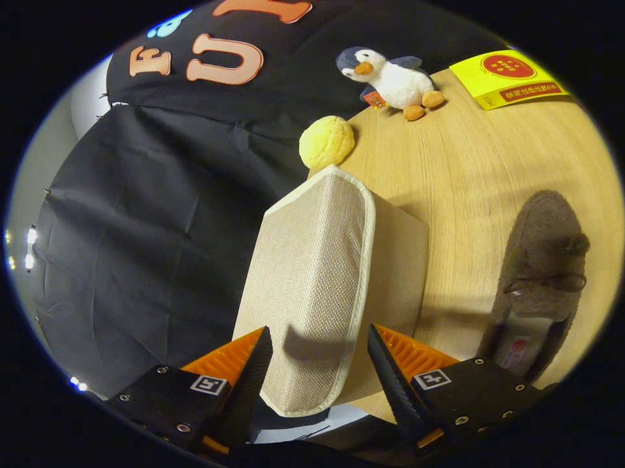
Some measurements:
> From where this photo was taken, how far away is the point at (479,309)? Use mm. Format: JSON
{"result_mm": 174}
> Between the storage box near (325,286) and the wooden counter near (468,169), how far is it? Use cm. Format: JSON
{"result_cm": 28.6}
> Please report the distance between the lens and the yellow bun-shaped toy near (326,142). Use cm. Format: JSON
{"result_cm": 52.6}
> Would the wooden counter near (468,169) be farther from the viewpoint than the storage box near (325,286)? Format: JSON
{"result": true}
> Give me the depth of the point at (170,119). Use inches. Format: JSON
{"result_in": 32.0}
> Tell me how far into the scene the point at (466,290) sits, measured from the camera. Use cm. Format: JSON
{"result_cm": 20.0}
